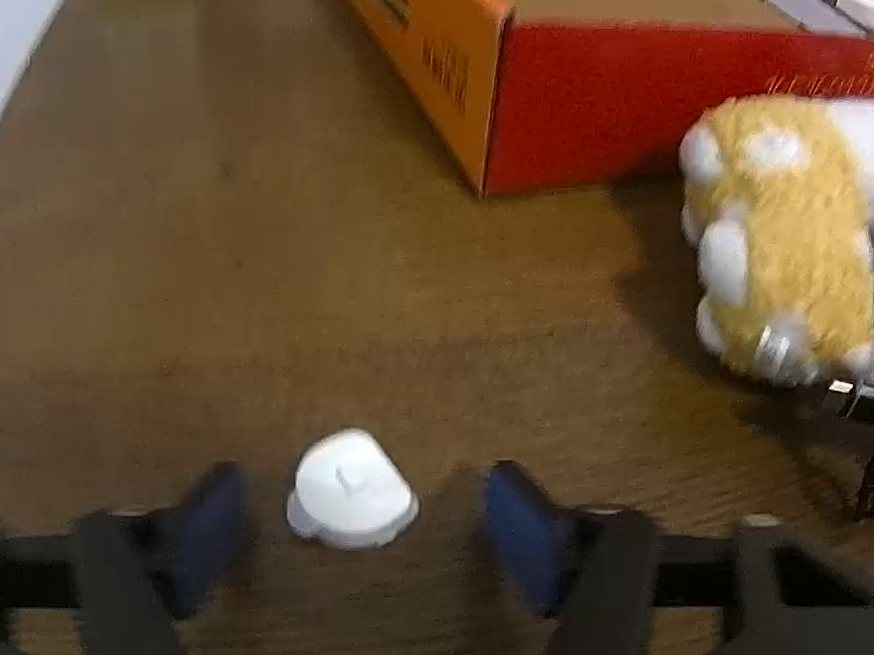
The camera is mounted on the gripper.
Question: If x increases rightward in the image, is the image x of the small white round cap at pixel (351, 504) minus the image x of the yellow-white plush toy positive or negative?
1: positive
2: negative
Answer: 2

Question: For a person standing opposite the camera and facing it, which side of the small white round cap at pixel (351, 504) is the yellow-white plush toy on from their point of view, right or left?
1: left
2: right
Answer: 1

